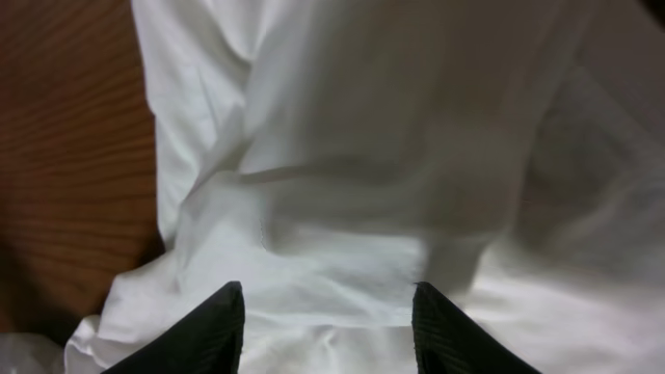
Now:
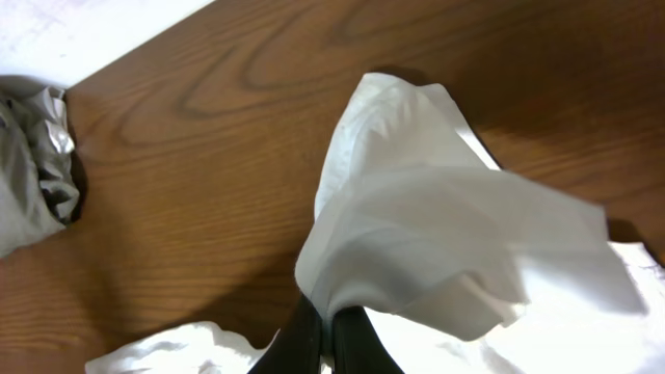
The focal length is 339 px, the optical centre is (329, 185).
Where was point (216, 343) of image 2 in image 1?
[113, 316]
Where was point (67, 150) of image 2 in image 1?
out of view
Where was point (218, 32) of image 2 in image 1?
out of view
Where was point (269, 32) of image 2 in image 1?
out of view
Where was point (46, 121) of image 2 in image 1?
out of view
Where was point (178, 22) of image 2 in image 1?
out of view
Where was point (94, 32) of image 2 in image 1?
out of view
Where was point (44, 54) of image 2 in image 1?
out of view
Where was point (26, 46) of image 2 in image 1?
out of view
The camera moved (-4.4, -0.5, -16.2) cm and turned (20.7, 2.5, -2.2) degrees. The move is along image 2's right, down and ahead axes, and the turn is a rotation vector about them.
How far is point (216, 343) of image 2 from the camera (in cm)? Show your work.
Same point in image 1: (113, 316)
Lens distortion: small
With the camera's turn undone = (113, 316) rotated by (-20.7, -2.5, 2.2) degrees = (24, 485)
Shift in x = 24 - 216 = -192 px
Pixels from centre = 24 - 329 = -305 px
Depth = (focal length × move right - pixels from centre × move ahead) / shift = (339 × (-4.4) - (-305) × (-16.2)) / (-192) = (-1491.6 - 4941) / (-192) = -6432.6 / (-192) = 33.5 cm
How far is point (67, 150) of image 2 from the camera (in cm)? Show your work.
Same point in image 1: out of view, so can't triangulate
Estimated depth ≈ 45.5 cm
